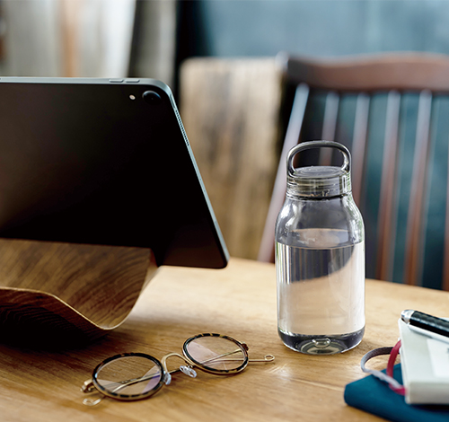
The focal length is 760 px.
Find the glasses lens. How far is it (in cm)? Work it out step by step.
Location: (129, 376)
Edge pixels: (95, 378), (162, 374)
Span in the image = sqrt((162 - 95)^2 + (378 - 374)^2) = 67 px
Real span: about 4.9 cm
Depth = focal length * real span / span in the image = 760 * 4.9 / 67 = 55.6 cm
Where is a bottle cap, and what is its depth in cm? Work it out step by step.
Location: (319, 173)
Edge pixels: (287, 176), (350, 171)
Span in the image = sqrt((350 - 287)^2 + (176 - 171)^2) = 63 px
Real span: about 4.6 cm
Depth = focal length * real span / span in the image = 760 * 4.6 / 63 = 55.5 cm
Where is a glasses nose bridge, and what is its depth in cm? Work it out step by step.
Location: (174, 356)
Edge pixels: (161, 361), (189, 359)
Span in the image = sqrt((189 - 161)^2 + (361 - 359)^2) = 28 px
Real span: about 2.2 cm
Depth = focal length * real span / span in the image = 760 * 2.2 / 28 = 59.7 cm
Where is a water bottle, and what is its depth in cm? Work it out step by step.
Location: (321, 258)
Edge pixels: (317, 141), (322, 353)
Span in the image = sqrt((322 - 317)^2 + (353 - 141)^2) = 212 px
Real span: about 16.0 cm
Depth = focal length * real span / span in the image = 760 * 16.0 / 212 = 57.4 cm
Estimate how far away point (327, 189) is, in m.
0.556
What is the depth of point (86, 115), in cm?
57.0
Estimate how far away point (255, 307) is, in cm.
70.1
